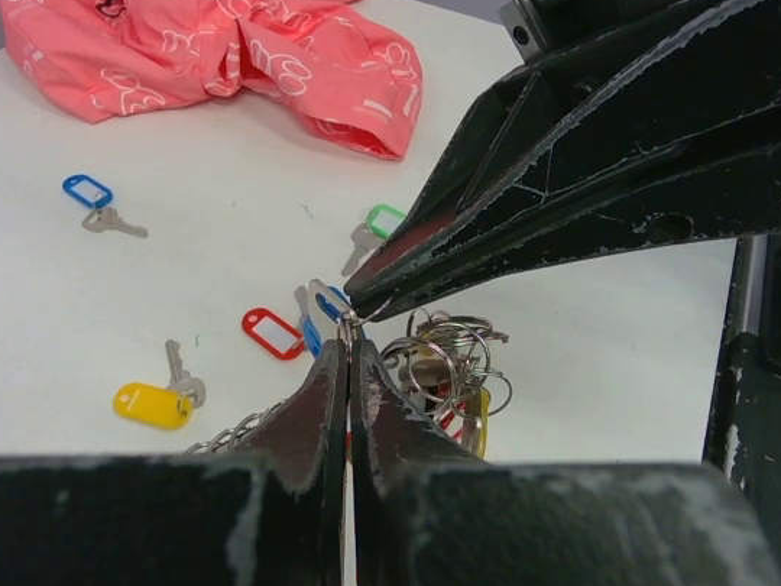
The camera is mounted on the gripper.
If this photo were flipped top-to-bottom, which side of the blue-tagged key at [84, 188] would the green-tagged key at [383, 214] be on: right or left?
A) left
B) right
B
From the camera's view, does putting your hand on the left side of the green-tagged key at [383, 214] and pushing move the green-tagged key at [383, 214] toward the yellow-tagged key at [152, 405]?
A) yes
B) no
B
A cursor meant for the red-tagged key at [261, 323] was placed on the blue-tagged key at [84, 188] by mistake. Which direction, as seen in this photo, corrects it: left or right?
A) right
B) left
A
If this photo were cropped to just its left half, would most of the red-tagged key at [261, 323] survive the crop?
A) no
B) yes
B
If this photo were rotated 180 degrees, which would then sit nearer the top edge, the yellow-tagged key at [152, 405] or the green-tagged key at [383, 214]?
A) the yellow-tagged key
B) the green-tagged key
A
